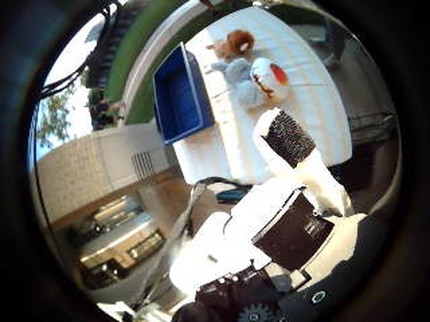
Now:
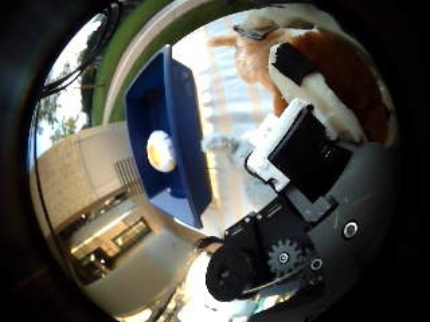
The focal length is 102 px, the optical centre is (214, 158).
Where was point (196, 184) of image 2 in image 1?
[202, 99]
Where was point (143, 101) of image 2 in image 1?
[165, 81]
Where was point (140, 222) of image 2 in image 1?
[156, 234]
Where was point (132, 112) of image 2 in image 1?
[159, 85]
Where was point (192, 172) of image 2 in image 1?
[199, 91]
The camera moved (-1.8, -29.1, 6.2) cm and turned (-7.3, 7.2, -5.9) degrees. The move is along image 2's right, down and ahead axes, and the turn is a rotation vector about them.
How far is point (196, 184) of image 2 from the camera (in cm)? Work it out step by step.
Match in image 1: (202, 99)
Lens distortion: too large to triangulate
Estimated depth ≈ 20.9 cm
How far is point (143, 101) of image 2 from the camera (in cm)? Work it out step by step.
Match in image 1: (165, 81)
Lens distortion: too large to triangulate
Estimated depth ≈ 27.3 cm
